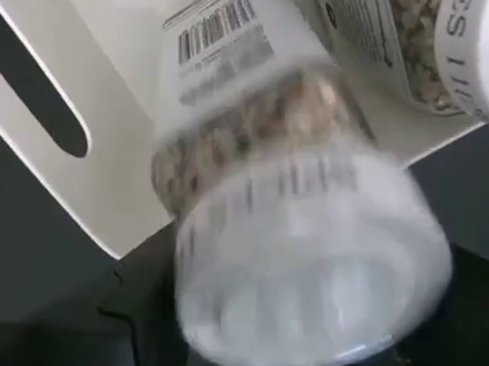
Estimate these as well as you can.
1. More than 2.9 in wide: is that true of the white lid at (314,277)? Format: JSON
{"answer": false}
